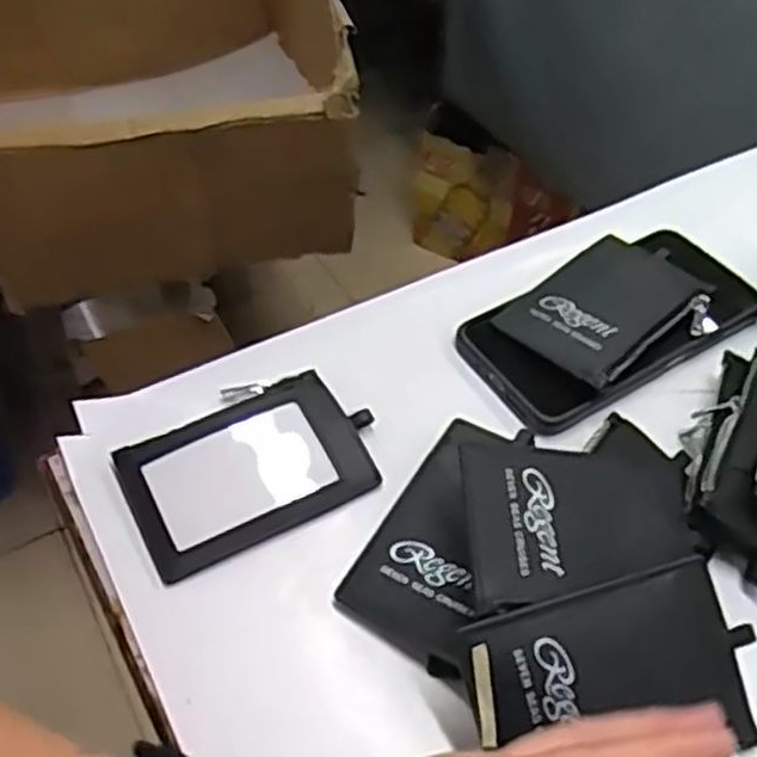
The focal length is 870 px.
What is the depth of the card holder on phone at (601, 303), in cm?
47.8
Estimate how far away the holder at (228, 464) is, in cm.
40.8
